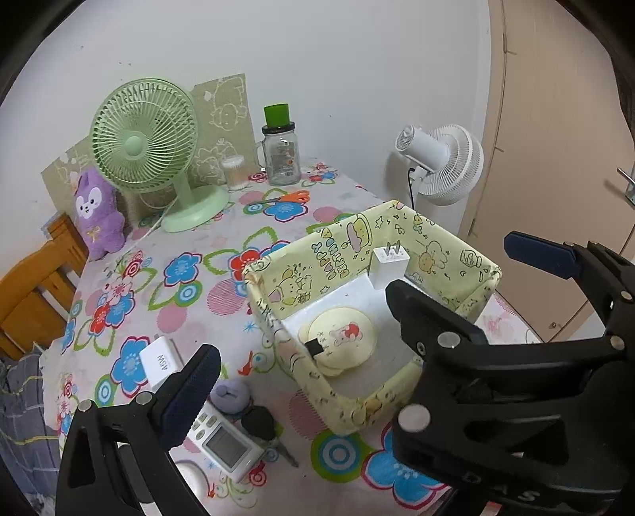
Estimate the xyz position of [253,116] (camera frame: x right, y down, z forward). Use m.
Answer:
(-0.167, -0.403, 0.498)

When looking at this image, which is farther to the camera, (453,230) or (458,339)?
(453,230)

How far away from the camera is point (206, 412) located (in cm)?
18.9

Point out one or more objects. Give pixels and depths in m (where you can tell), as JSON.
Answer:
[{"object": "black key fob", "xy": [258, 423], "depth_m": 0.197}, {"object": "purple plush", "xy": [97, 214]}, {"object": "white plug charger", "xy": [388, 266], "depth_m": 0.269}, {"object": "round cream bear-print compact", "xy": [339, 336], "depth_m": 0.244}, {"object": "screen", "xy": [222, 442], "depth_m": 0.171}, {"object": "green lid", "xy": [277, 116], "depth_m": 0.414}]

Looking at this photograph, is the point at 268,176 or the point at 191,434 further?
the point at 268,176

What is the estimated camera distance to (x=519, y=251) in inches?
4.64

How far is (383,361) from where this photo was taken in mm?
233

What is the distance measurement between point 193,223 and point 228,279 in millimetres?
197

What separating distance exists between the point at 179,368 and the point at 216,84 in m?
0.584

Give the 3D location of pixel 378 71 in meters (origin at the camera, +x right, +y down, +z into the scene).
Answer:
(0.176, -0.618, 0.524)

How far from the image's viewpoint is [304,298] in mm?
269

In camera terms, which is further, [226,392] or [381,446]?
[226,392]

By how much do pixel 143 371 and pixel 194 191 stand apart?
435 mm

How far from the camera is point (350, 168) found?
735 mm

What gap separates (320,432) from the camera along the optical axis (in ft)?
0.636

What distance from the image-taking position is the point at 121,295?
327mm

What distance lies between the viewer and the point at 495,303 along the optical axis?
0.887 feet

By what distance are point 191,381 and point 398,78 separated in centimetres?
88.4
